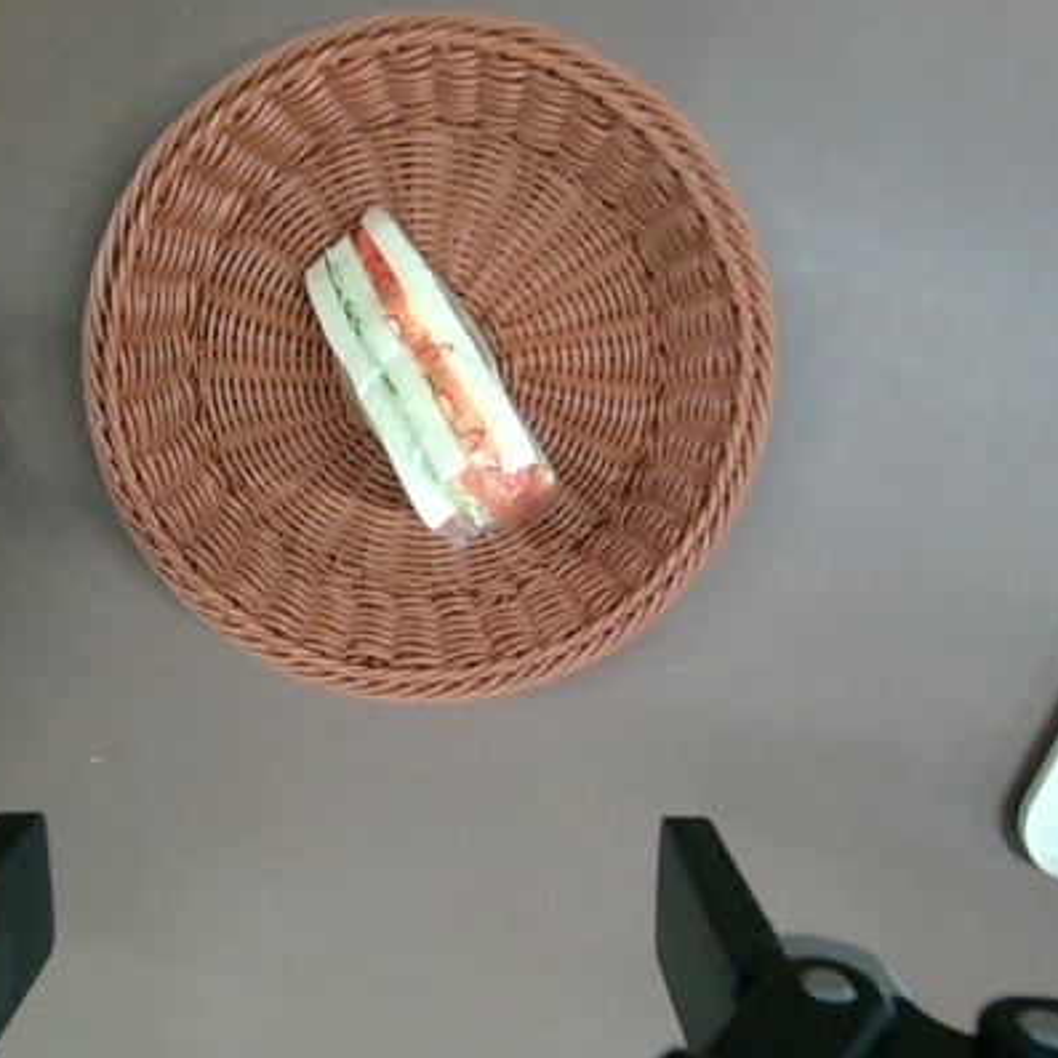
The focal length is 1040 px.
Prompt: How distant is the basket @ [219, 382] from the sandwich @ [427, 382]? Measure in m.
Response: 0.129 metres.

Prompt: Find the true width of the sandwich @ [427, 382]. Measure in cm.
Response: 5.3 centimetres.

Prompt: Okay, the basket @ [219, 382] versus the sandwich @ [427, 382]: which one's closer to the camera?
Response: The sandwich.

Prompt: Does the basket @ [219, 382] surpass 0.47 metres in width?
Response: No.

